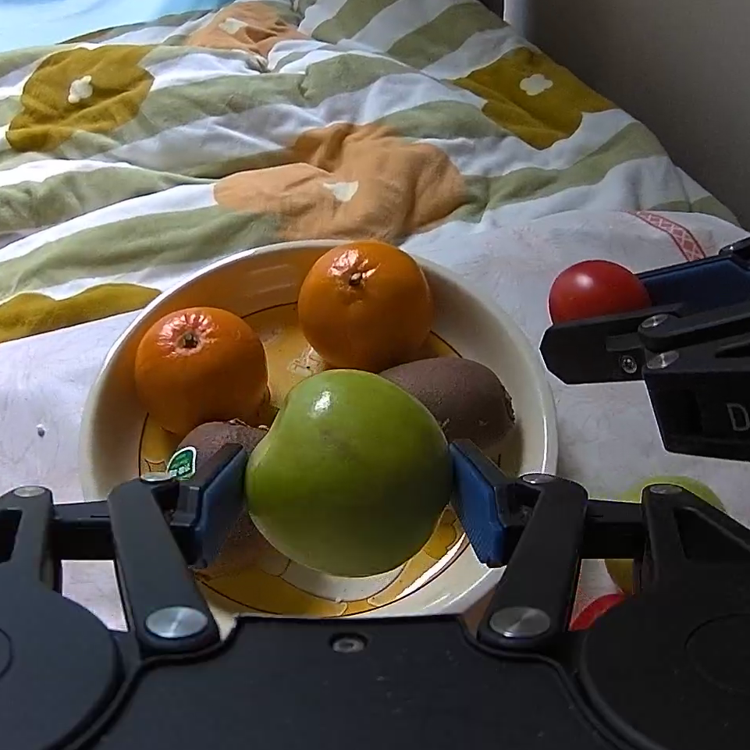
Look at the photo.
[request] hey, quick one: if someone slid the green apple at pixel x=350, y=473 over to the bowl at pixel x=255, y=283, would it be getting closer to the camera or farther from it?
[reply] Farther
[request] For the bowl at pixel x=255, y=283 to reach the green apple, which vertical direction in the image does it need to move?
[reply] Down
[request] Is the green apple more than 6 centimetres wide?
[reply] No
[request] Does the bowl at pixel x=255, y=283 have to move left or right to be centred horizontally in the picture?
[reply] Right
